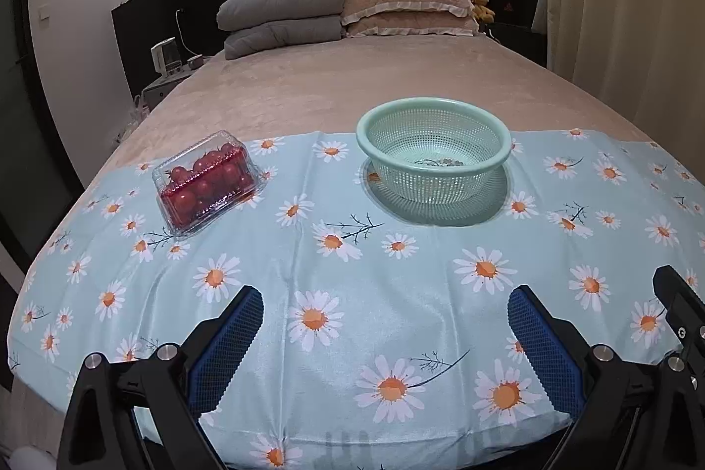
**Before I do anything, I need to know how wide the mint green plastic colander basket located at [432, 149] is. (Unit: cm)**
18.2cm.

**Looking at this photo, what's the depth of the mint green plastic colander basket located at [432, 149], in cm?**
49.7cm.

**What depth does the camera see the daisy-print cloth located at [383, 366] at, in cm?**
24.4cm.

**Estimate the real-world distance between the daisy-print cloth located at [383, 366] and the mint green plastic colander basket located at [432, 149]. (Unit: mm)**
354mm.

